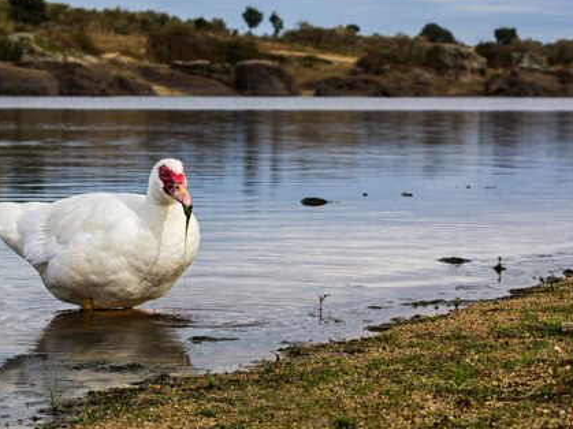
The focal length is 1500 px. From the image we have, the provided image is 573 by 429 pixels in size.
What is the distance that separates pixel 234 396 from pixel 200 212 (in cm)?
1354

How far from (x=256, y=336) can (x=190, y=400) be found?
3276mm

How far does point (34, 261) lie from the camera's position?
1474 centimetres

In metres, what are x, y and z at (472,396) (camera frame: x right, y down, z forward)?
(1.19, 1.17, 9.69)

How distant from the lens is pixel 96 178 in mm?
30093

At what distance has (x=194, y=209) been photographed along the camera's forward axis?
79.1 feet

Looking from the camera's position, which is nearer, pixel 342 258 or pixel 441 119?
pixel 342 258

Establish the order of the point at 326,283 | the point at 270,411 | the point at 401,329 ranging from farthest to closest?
1. the point at 326,283
2. the point at 401,329
3. the point at 270,411

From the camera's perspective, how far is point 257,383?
420 inches

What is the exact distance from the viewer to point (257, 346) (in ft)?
42.1

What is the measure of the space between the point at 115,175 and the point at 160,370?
1930 cm

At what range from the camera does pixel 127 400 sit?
10.3m

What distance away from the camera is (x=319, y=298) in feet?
50.4

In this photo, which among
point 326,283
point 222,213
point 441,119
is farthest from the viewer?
point 441,119

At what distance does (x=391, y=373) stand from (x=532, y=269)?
717 centimetres

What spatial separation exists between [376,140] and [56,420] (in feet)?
131

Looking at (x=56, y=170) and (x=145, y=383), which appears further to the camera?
(x=56, y=170)

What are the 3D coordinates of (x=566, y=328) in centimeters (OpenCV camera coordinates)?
(225, 92, 1212)

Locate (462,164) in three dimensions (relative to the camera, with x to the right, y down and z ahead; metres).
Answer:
(4.34, -1.23, 37.07)

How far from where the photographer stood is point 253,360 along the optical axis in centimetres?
1217

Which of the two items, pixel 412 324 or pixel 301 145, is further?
pixel 301 145

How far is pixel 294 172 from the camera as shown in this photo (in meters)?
32.8

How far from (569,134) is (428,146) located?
1203cm
